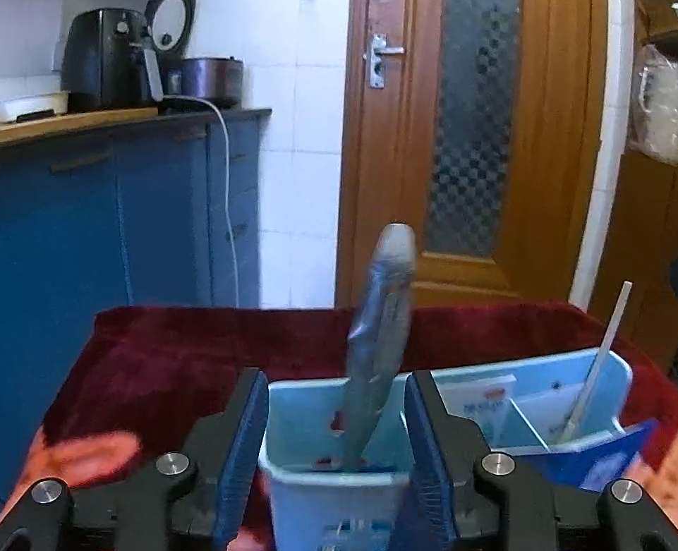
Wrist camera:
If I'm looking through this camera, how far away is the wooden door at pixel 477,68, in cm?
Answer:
121.9 cm
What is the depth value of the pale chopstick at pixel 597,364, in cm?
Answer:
21.2 cm
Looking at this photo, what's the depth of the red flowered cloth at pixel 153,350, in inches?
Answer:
14.9 in
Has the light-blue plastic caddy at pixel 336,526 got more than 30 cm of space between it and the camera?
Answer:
no
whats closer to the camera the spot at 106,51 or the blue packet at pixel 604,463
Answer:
the blue packet at pixel 604,463
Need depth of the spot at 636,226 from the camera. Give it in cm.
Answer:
100.0 cm
